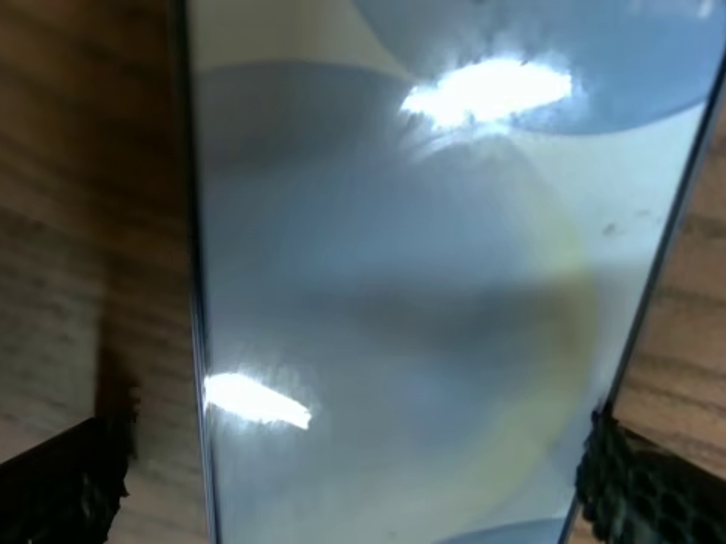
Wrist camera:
Q: State whether the phone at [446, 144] appears left or right of the gripper. Reply in plain English.
A: Horizontally, the phone is offset from the gripper to the right.
Q: How far ahead, along the approach direction, is the phone from the gripper fingers? Reply in plain English.
A: Projected onto the approach axis, the distance from the fingertips to the phone comes to 1.0cm.
Q: Which way, up or down in the wrist camera picture, should the jaws move so they point straight at the phone? Reply in plain English.
A: To be aimed dead at the phone, I should move in my camera view up.
